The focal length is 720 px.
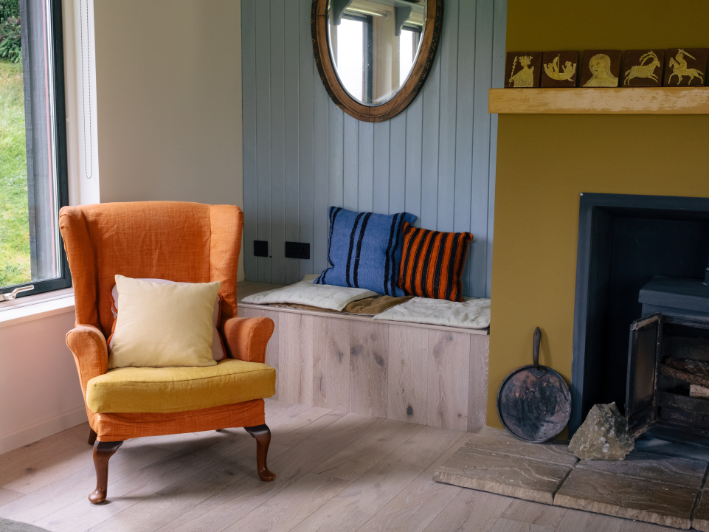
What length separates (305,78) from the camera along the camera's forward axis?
375cm

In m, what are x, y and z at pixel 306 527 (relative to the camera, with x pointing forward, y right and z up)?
(2.18, -0.15, -0.80)

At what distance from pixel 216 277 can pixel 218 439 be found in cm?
65

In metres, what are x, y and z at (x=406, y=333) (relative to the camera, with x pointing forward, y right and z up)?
(3.06, 0.22, -0.29)

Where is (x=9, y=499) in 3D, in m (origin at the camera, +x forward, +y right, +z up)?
(2.36, -1.13, -0.76)

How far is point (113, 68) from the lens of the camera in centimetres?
313

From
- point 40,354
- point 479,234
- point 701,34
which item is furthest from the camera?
point 479,234

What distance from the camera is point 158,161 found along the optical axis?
3.43 metres

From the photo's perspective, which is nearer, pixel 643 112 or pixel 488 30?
pixel 643 112

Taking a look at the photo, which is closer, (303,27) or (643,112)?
(643,112)

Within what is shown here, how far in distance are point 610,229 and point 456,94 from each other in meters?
1.02

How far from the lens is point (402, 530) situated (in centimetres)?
218

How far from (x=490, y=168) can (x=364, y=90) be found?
76 centimetres

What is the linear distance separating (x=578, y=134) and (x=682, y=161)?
37cm

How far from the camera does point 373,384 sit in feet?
10.4

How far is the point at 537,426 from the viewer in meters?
2.73

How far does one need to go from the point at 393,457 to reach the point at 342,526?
57 cm

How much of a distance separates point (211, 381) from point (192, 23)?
6.56 feet

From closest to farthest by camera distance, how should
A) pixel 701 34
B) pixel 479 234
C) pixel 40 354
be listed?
pixel 701 34
pixel 40 354
pixel 479 234

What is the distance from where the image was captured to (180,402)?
2361mm

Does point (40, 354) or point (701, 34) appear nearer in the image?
point (701, 34)

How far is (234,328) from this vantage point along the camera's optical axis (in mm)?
2710

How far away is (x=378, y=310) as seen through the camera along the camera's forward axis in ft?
10.5
